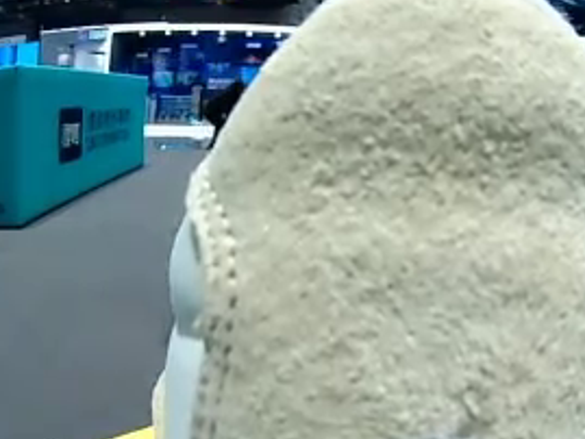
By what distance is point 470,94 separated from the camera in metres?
0.051

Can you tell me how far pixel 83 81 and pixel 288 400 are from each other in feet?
1.619

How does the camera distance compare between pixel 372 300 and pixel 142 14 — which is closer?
pixel 372 300

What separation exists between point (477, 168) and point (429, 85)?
0.038 ft

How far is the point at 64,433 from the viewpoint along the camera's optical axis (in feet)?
0.445

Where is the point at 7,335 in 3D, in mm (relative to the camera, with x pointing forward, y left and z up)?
(193, 145, -52)

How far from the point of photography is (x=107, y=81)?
1.696 ft

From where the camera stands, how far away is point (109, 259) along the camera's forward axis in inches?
11.94

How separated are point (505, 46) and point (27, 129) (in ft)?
1.321

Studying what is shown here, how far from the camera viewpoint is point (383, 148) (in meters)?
0.053

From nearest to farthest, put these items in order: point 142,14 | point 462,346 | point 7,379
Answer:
point 462,346 < point 7,379 < point 142,14

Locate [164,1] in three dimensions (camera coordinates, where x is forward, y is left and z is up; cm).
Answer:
(493.2, 161.6, 259.7)

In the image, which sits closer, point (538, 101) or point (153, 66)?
point (538, 101)

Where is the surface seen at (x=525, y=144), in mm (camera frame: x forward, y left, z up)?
(51, -28, 10)

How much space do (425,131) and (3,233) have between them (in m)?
0.396

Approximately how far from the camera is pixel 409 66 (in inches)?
2.06

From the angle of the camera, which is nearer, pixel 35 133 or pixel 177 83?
pixel 35 133

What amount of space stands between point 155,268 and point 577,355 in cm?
27.7

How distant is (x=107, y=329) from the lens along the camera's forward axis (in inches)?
8.29

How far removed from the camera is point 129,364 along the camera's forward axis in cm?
18.4

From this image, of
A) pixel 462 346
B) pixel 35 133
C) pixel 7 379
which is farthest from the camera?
pixel 35 133

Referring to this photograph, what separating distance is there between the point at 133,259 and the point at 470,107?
0.952ft

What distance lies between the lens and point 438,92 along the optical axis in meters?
0.051
